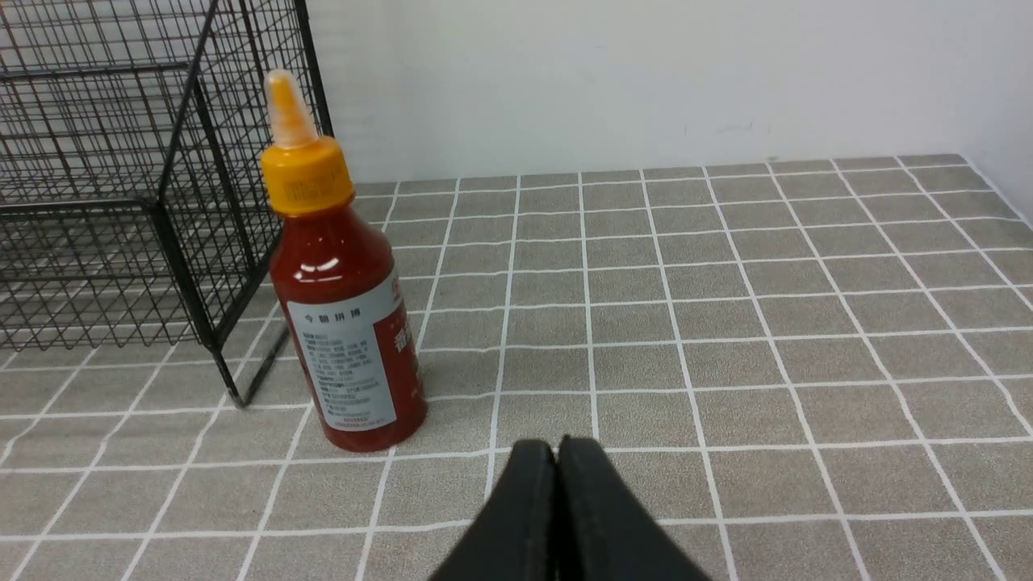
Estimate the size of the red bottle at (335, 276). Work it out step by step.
Real size ≈ 17.5 cm
Edge pixels: (268, 74), (391, 445)
Size in the image = √((391 - 268)² + (445 - 74)²) = 391 px
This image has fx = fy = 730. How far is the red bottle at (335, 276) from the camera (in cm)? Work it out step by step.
Depth = focal length · real size / size in the image = 730 · 17.5 / 391 = 32.7 cm
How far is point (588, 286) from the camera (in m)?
0.458
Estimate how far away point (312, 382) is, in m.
0.339
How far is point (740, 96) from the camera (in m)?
0.552
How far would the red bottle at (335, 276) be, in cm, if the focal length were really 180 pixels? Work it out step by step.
Depth = focal length · real size / size in the image = 180 · 17.5 / 391 = 8.1 cm
